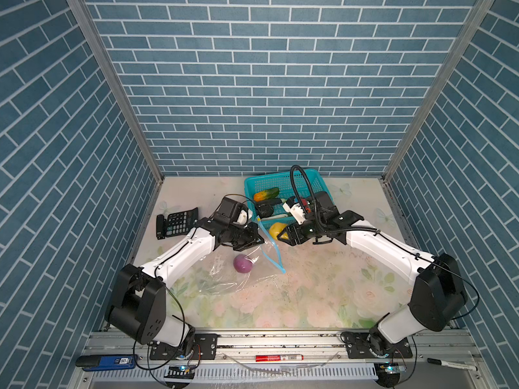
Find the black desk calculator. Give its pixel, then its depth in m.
(173, 219), 1.048 m
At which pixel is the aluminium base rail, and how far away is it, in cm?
(441, 359), 72.2 cm
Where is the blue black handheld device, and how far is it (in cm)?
(128, 362), 70.3 cm
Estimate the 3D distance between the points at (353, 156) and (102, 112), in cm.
106.1
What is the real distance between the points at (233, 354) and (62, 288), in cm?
52.9
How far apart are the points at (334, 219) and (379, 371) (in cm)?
51.2
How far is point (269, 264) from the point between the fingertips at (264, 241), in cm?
7.9
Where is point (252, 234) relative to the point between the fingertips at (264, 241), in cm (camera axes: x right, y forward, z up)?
-3.6, -9.2, 3.9
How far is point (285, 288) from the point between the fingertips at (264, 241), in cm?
19.9
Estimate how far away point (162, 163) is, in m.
1.20
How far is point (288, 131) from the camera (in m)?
1.06
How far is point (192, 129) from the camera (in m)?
1.05
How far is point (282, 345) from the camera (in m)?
0.77
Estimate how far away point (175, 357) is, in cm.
68.6
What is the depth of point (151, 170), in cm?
119.9
